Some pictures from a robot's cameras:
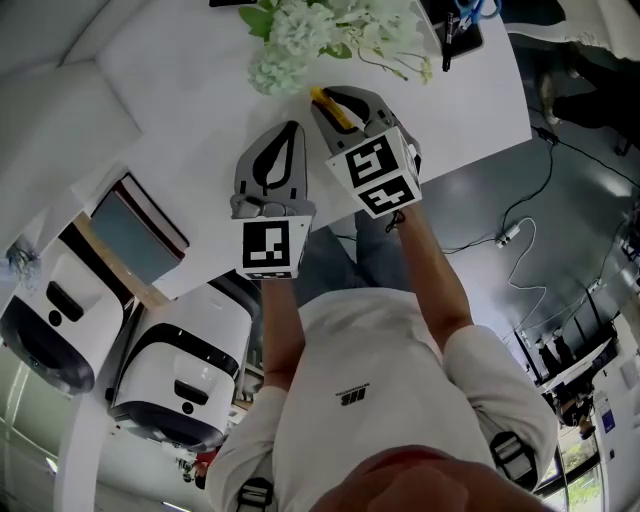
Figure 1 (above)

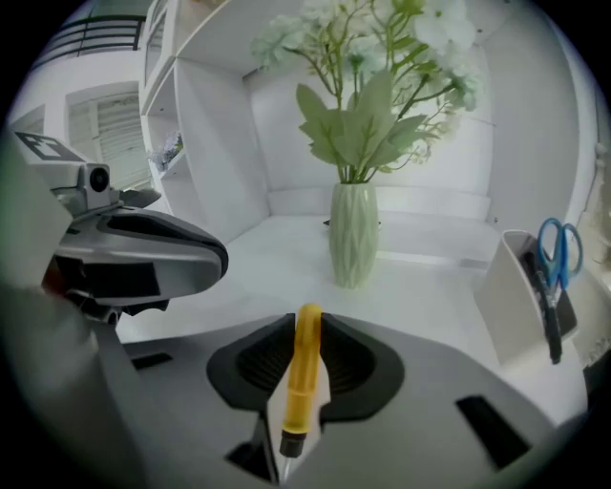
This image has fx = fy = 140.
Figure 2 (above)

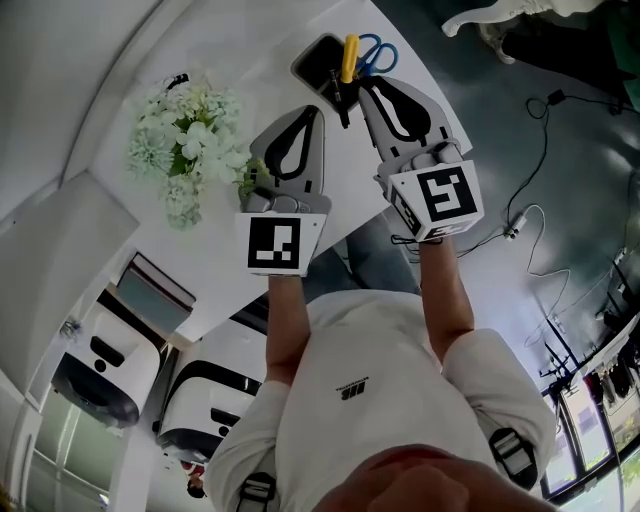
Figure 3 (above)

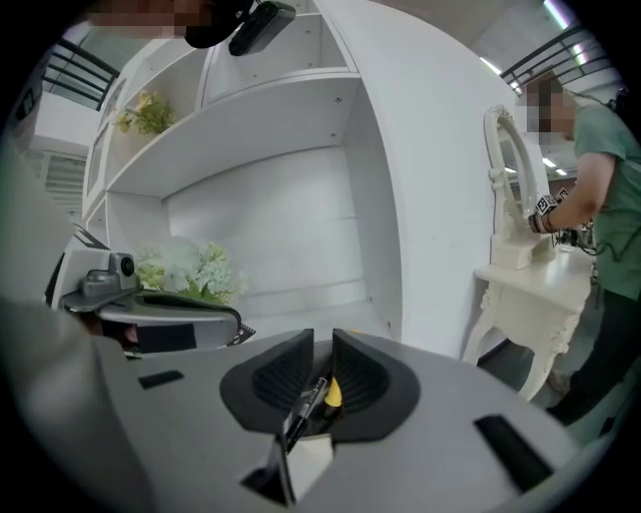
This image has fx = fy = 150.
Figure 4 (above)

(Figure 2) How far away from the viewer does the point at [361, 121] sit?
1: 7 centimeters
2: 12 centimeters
1: 7 centimeters

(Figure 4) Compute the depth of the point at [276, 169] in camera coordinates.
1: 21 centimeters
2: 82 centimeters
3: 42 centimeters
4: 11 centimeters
3: 42 centimeters

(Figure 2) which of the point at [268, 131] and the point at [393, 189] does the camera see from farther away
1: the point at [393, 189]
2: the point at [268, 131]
2: the point at [268, 131]

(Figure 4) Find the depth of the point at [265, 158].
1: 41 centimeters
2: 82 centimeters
1: 41 centimeters

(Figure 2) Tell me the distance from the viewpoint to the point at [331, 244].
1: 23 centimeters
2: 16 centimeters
2: 16 centimeters

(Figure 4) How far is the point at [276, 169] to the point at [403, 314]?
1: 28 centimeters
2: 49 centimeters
2: 49 centimeters

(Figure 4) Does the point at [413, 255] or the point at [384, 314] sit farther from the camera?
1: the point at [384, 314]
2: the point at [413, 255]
1: the point at [384, 314]

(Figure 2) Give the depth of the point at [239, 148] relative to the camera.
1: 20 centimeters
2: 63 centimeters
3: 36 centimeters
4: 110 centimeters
3: 36 centimeters

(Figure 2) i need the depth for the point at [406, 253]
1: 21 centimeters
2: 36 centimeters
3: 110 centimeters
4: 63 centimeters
1: 21 centimeters

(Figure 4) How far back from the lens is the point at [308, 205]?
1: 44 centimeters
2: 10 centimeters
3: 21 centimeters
1: 44 centimeters

